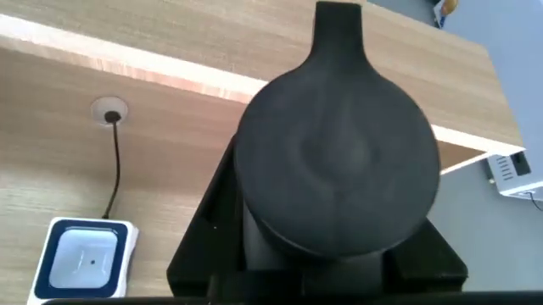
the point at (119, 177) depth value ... 44.8 cm.
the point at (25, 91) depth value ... 46.0 cm.
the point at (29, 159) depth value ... 42.1 cm.
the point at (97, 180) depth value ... 44.0 cm.
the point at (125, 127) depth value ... 48.7 cm.
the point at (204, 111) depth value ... 55.3 cm.
